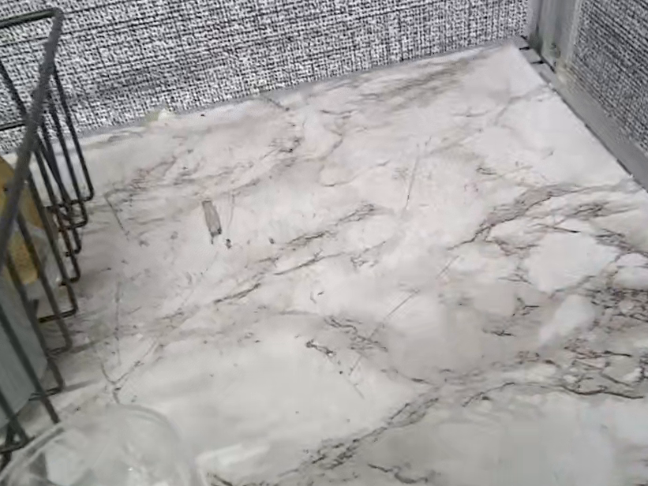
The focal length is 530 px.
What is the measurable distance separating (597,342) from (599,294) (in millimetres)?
32

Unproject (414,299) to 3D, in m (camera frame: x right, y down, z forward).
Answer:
(0.055, 0.032, 0.310)

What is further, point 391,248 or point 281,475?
point 391,248

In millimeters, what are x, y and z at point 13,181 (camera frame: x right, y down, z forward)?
(-125, -22, 231)

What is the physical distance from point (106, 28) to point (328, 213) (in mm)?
278

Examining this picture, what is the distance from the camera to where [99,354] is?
319 millimetres

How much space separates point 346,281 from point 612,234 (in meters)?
0.168

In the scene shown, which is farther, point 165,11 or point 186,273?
point 165,11

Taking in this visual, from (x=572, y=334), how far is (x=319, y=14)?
0.369m

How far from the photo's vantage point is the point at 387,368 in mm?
279

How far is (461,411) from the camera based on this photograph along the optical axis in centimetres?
25.4

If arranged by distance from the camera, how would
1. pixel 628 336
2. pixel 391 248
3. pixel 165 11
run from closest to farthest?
pixel 628 336
pixel 391 248
pixel 165 11

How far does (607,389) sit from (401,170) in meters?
0.206

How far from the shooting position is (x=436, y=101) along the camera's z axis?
454mm

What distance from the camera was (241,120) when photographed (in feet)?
1.572

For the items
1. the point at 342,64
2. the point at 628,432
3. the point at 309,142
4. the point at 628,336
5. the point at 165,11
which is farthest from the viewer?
the point at 342,64

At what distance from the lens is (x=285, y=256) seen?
1.154 feet

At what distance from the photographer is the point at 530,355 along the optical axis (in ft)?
0.884

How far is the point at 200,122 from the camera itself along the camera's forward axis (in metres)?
0.487

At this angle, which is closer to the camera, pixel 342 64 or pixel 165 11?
pixel 165 11

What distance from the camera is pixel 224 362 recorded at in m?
0.300

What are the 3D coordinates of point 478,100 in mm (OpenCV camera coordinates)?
(130, -109, 445)

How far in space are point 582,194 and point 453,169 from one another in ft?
0.297
